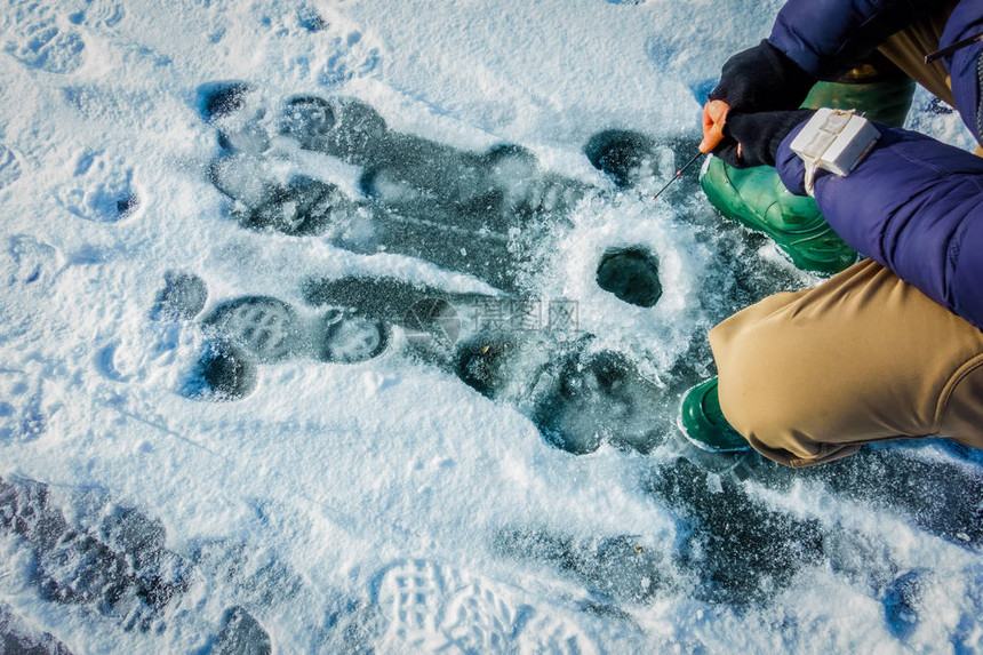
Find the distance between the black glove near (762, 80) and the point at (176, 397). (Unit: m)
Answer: 0.974 m.
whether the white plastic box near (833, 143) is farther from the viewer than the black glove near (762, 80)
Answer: No.
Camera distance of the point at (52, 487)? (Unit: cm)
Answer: 106.6 cm.
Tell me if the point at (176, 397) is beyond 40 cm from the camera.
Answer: Yes.
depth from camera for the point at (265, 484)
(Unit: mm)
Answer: 1038 mm.
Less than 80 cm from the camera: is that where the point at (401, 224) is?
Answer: No.
